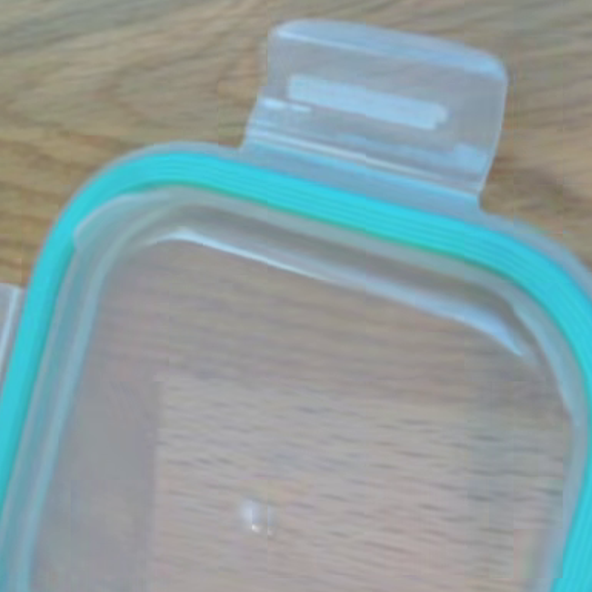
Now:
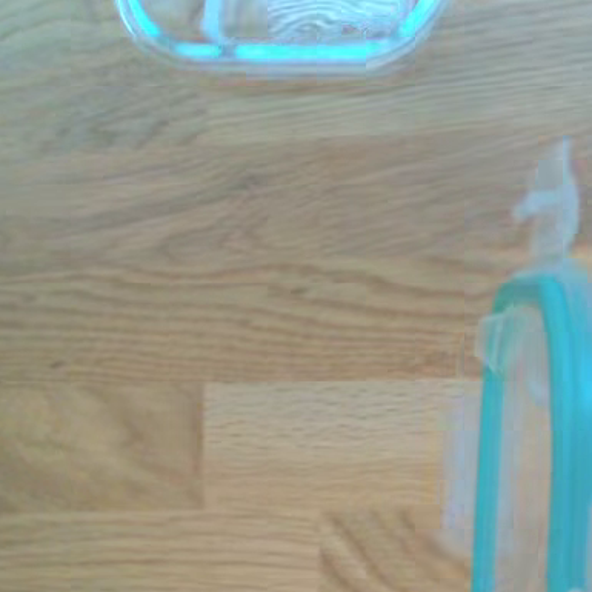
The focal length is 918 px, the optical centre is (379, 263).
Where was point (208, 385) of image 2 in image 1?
[167, 378]
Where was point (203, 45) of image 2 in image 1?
out of view
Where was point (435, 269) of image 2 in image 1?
out of view
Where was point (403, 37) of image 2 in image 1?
out of view
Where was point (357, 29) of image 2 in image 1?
out of view
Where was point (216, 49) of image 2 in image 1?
out of view
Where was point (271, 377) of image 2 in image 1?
[288, 379]
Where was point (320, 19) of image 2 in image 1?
out of view
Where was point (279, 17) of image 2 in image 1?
out of view
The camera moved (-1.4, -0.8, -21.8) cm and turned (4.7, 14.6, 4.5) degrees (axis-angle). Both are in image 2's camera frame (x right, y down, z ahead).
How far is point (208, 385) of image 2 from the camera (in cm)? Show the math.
Same point in image 1: (167, 378)
Lens distortion: small
Corrected for the turn = (167, 378) rotated by (-4.7, -14.6, -4.5) degrees = (-92, 499)
Parallax in x = -92 - 208 = -300 px
Pixels from centre = -92 - 379 = -471 px
Depth = (focal length * move right - pixels from centre * move ahead) / parallax = (918 * (-1.4) - (-471) * (-21.8)) / (-300) = (-1285.2 - 10267.8) / (-300) = -11553 / (-300) = 38.5 cm
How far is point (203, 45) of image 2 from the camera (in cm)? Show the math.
Same point in image 1: out of view, so can't triangulate
Depth by eye ≈ 40.0 cm
